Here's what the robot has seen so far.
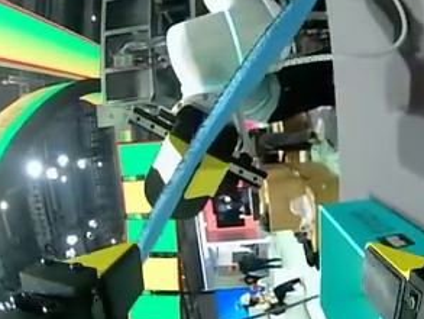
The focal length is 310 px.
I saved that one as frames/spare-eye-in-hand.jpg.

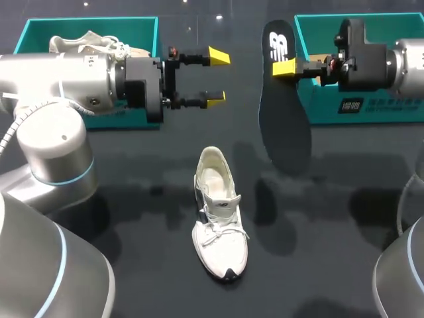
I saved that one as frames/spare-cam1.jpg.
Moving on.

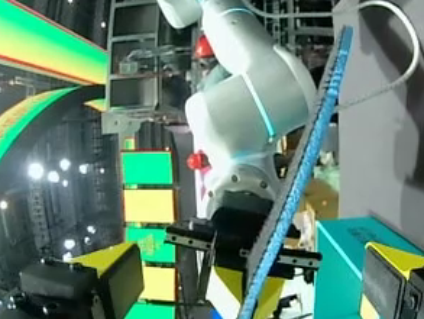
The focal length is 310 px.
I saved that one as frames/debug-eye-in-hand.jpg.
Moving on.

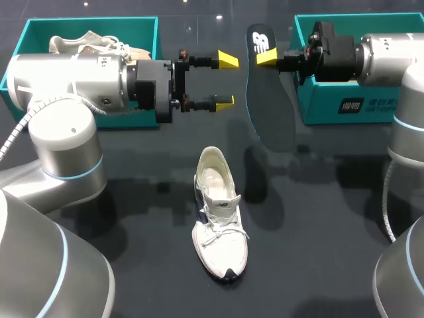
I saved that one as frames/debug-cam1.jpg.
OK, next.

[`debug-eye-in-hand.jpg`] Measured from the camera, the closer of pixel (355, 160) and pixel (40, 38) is pixel (355, 160).
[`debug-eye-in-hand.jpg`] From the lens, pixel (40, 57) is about 4.19 m away.
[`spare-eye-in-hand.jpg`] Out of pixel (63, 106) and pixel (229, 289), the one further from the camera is pixel (229, 289).
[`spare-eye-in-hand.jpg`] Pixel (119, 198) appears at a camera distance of 7.21 m.
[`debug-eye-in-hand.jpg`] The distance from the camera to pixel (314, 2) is 2.30 m.
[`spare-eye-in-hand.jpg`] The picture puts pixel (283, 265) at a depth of 5.78 m.
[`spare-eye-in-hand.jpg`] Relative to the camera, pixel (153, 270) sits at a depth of 7.04 m.
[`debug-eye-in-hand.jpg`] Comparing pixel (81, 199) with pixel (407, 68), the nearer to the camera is pixel (407, 68).
